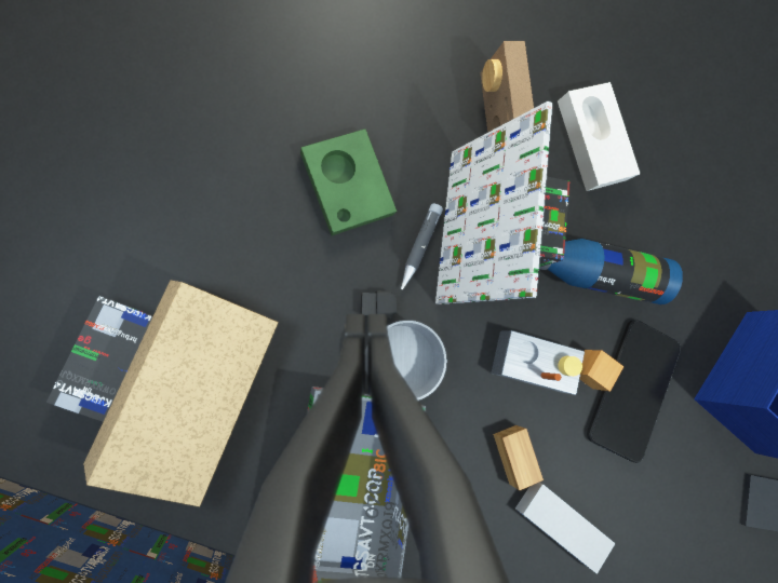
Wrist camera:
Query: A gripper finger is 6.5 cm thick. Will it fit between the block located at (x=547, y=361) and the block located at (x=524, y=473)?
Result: No.
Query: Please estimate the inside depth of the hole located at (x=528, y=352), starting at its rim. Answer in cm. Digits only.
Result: 0.5
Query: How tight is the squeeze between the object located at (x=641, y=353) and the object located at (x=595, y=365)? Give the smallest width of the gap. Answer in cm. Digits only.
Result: 0.5
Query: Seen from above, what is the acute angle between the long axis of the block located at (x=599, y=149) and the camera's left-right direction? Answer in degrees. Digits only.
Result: 73
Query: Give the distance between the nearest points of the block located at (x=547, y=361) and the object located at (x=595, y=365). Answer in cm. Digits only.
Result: 0.6
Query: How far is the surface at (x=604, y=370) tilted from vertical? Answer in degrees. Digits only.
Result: 90
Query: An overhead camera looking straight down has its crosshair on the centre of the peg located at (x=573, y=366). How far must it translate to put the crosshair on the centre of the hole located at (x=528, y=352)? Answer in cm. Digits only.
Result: 4.4
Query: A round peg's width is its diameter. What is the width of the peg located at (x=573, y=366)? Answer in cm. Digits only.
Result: 2.0
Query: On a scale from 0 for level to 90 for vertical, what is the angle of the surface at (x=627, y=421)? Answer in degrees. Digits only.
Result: 0
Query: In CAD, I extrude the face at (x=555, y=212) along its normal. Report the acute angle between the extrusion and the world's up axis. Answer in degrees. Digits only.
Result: 0
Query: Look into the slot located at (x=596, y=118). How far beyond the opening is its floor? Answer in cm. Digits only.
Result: 1.7
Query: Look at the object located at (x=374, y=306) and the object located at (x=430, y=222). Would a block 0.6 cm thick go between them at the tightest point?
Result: Yes.
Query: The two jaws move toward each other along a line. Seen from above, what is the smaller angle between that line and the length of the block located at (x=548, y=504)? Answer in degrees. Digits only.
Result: 39
